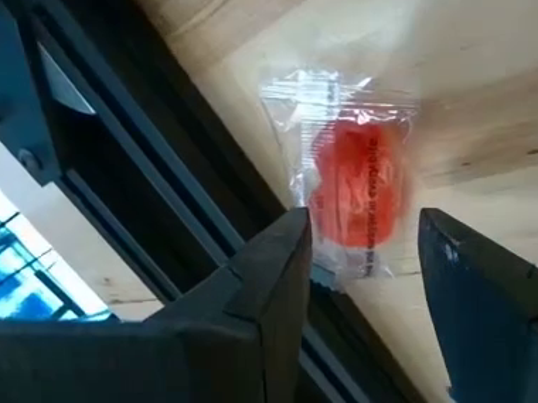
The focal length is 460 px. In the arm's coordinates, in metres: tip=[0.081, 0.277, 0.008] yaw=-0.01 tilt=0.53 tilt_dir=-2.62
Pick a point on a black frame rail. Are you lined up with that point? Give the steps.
Black frame rail: pixel (38, 33)
Spot straight below the gripper: (391, 198)
Gap right in the image ≈ -0.099 m
Gap up in the image ≈ 0.034 m
Image right, in the arm's axes = (cos(yaw), sin(yaw)) = (cos(-0.01), sin(-0.01)) = (1.000, -0.010)
Image up, in the arm's axes = (-sin(yaw), cos(yaw)) = (0.010, 1.000)
Move = gap right * image right + gap up * image up = -0.099 * (1.000, -0.010) + 0.034 * (0.010, 1.000) = (-0.099, 0.035) m
New position = tip + move = (0.081, 0.277) + (-0.099, 0.035) = (-0.018, 0.312) m
Length of the move = sqrt((-0.099)^2 + 0.035^2) = 0.105 m
Lined up (within 0.02 m)? 0.105 >= 0.02, so no
